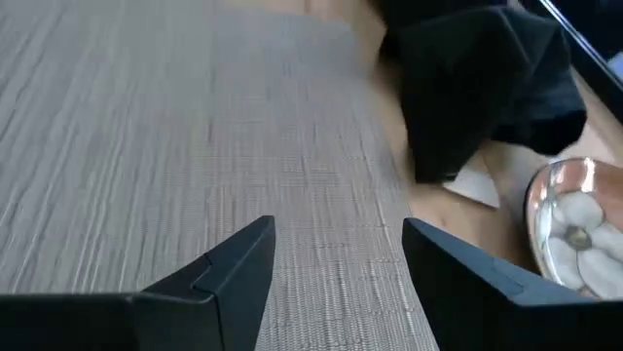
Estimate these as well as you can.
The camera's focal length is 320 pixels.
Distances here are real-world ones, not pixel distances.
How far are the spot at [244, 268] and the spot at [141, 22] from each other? Approx. 280 millimetres
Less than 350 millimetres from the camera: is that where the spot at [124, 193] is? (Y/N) Y
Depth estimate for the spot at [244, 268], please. Approx. 71 millimetres
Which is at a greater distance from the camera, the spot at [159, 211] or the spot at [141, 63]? The spot at [141, 63]
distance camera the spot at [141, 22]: Approx. 268 millimetres
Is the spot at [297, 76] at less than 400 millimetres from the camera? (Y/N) Y
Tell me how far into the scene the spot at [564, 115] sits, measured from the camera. Approx. 250 millimetres
